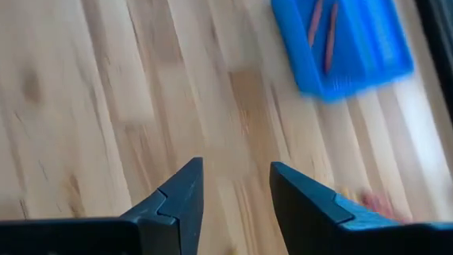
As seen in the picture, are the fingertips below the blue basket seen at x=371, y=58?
yes
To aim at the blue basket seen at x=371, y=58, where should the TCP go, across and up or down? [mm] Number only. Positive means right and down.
166, -25
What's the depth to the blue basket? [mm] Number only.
299
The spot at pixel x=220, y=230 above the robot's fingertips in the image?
no
